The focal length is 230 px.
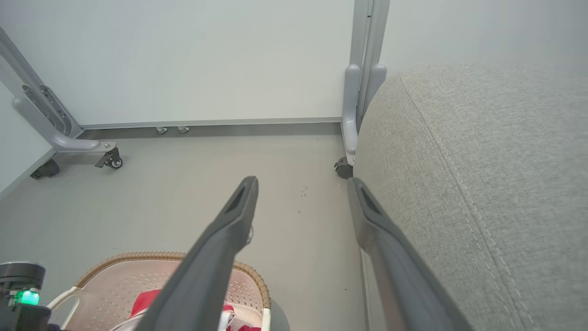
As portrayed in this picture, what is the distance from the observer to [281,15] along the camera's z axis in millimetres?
531

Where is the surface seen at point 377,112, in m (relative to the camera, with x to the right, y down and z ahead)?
(0.130, -0.080, 0.343)

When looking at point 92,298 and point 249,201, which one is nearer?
point 249,201

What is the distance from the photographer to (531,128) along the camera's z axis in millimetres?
184

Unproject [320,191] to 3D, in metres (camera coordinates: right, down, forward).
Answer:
(0.075, 0.069, 0.598)

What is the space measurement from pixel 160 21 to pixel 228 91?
0.763ft

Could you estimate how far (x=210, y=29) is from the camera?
559 millimetres

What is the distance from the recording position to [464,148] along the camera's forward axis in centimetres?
19.7

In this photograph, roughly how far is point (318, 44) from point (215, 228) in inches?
23.51

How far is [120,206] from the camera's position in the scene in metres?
0.62

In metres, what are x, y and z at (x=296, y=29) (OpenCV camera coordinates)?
(0.009, -0.334, 0.549)

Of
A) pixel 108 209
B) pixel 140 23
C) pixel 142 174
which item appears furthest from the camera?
pixel 142 174

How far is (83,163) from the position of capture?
0.77 meters

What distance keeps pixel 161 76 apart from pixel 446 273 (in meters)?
0.78

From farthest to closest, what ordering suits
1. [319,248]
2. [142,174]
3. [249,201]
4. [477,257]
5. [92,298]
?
[142,174]
[319,248]
[92,298]
[477,257]
[249,201]

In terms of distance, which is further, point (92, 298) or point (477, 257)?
point (92, 298)

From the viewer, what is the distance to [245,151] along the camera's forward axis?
2.422ft

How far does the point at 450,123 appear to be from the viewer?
22.2 centimetres

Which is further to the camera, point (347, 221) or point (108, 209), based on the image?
point (108, 209)

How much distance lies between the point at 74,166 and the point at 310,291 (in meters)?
0.89

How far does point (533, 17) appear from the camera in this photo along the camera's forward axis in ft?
1.58

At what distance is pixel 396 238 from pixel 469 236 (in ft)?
0.41

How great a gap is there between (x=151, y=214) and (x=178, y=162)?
0.19 metres
